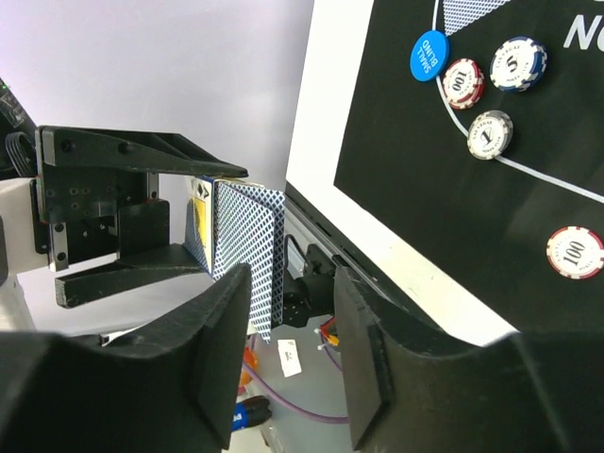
Find the real distance, not the image one, between the spot at (62, 177) and the spot at (474, 35).
[a] 0.10 m
[b] 0.19 m
[c] 0.69 m
[d] 0.37 m
Answer:
d
Find the real distance, not the image one, between the spot at (404, 332) and the spot at (295, 423).
[a] 1.11 m
[b] 0.78 m
Answer:
b
Find the real distance, not the image one, between the spot at (514, 148) and the spot at (426, 180).
[a] 0.22 m
[b] 0.10 m
Answer:
b
please estimate depth for the spot at (295, 423)
[a] 0.50 m
[b] 0.76 m
Answer:
b
